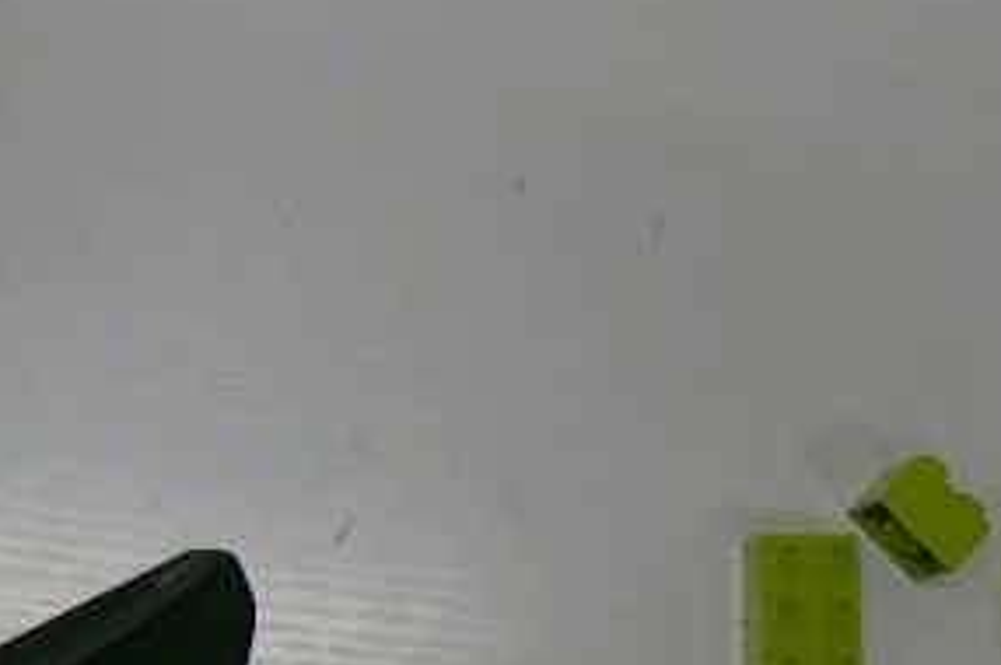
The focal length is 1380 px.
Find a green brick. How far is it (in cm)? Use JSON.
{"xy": [799, 659], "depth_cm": 39.6}
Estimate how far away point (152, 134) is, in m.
0.413
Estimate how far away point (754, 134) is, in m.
0.450
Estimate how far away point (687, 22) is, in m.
0.454
